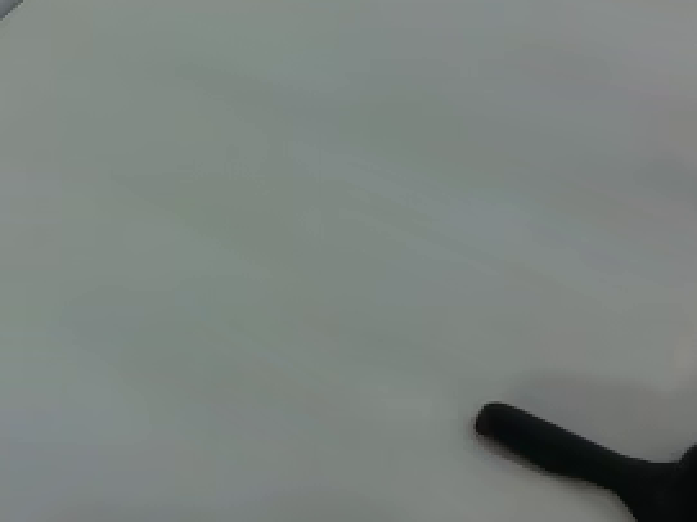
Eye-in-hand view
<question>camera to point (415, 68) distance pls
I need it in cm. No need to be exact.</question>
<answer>63 centimetres.</answer>
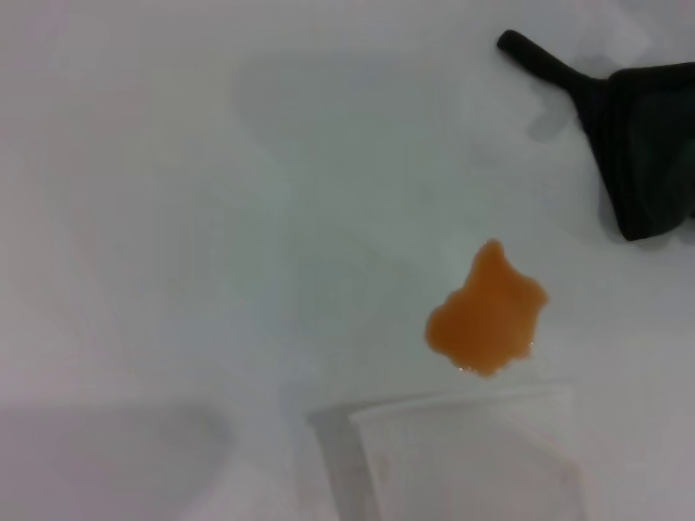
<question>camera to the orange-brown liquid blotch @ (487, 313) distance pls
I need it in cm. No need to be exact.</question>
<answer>28 centimetres.</answer>
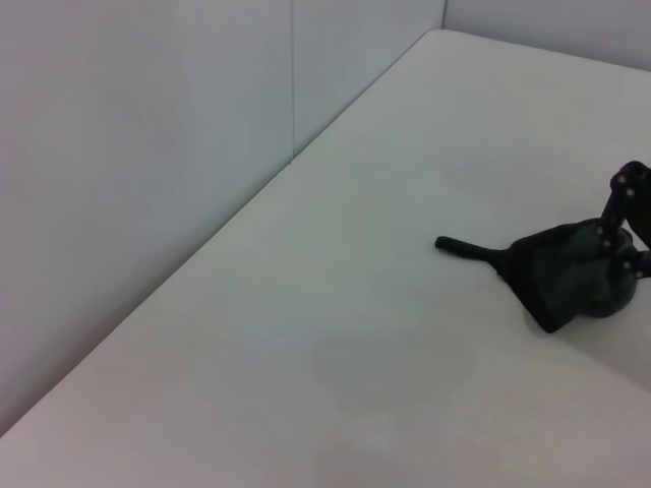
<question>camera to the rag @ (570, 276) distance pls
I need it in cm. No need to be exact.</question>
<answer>45 centimetres.</answer>
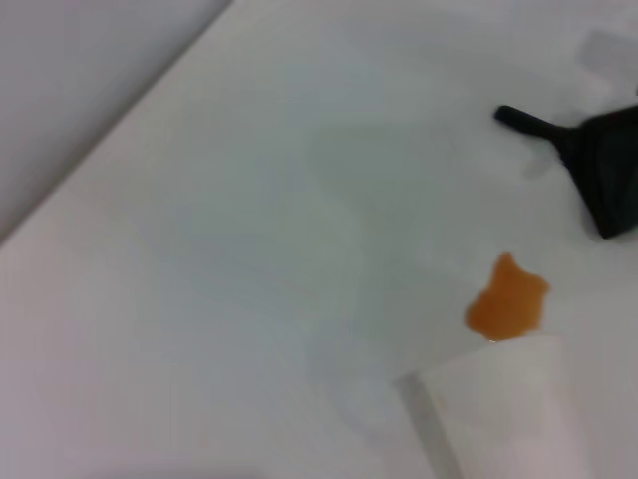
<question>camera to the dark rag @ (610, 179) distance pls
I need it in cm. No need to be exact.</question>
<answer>41 centimetres.</answer>
